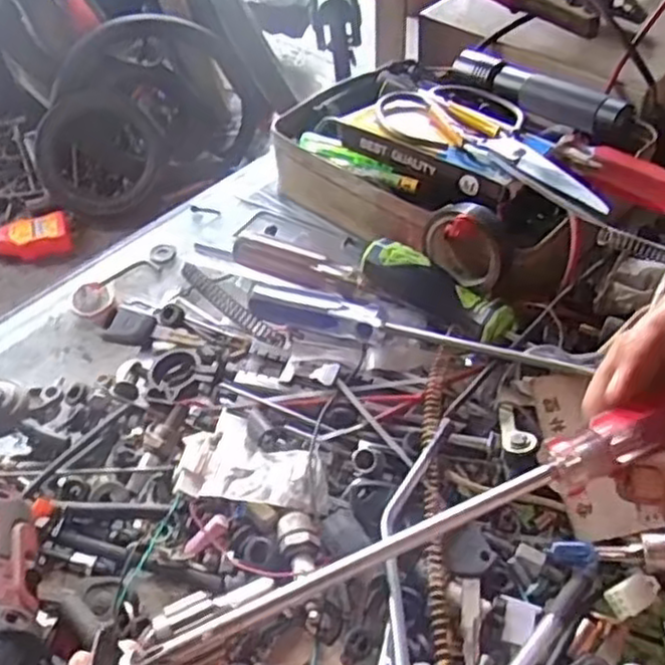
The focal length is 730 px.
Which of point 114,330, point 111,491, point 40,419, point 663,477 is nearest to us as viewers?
point 663,477

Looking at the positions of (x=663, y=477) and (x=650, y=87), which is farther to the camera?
(x=650, y=87)

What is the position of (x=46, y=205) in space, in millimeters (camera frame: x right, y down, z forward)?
(-870, -389, 2257)

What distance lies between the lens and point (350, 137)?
0.534 m

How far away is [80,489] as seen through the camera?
411 mm

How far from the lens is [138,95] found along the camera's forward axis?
233.3 cm

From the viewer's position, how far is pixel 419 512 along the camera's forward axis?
39.6 centimetres

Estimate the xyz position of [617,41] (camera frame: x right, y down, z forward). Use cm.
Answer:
(24.2, -24.7, 60.8)

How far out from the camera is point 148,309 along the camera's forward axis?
515 mm

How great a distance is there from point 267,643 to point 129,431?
15.3 cm

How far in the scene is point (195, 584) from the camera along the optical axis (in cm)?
38.1

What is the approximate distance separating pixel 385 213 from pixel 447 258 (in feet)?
0.191

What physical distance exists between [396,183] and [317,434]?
7.82 inches

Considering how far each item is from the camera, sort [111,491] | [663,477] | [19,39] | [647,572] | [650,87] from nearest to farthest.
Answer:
[663,477]
[647,572]
[111,491]
[650,87]
[19,39]

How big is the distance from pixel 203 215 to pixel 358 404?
241 millimetres

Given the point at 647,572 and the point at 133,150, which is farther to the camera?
the point at 133,150

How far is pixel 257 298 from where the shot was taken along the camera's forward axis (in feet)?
1.563

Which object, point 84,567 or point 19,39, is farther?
point 19,39

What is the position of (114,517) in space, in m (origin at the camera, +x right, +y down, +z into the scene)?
(-0.117, 0.099, 0.403)

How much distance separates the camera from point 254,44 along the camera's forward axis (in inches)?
94.04

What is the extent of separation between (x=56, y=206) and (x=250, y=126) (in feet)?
2.411

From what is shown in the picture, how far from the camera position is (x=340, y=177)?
0.534 m

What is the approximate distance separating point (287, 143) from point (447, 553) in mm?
331
